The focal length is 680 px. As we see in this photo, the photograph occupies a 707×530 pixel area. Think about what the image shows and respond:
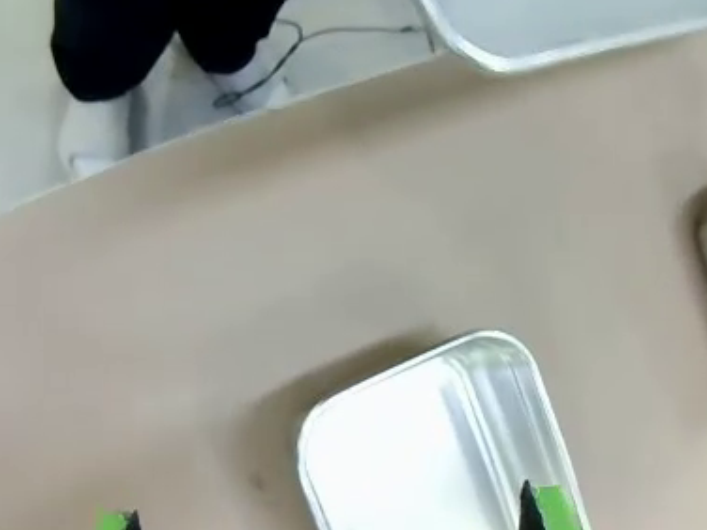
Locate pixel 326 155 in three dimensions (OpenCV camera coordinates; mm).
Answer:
(-14, -58, 357)

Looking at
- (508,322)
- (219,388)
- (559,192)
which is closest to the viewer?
(219,388)

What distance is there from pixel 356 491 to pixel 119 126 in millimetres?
1043

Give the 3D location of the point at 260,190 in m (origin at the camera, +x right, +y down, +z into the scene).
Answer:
(-0.047, -0.038, 0.341)

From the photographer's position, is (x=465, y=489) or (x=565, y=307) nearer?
(x=465, y=489)

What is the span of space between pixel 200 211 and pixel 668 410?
325 mm

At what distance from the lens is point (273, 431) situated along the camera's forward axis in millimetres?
323

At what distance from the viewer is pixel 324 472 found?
32.9 cm

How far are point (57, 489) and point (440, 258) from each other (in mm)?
231

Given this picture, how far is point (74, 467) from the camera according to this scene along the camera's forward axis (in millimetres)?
286

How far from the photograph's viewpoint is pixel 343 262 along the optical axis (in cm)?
35.1

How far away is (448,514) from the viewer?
1.147 feet

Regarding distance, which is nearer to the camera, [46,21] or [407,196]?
[407,196]

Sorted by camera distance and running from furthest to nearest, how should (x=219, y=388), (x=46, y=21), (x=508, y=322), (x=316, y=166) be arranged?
1. (x=46, y=21)
2. (x=508, y=322)
3. (x=316, y=166)
4. (x=219, y=388)

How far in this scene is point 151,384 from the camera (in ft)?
1.002

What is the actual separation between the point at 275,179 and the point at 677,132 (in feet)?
1.019

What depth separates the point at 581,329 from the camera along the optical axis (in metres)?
0.400

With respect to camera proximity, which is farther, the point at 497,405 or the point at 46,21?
the point at 46,21

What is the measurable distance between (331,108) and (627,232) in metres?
0.211

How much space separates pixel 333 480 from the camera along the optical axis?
33.0cm

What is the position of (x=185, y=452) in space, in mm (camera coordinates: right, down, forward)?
(-79, 88, 306)

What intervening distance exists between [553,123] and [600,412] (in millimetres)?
184

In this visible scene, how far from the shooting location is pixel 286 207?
13.57 inches
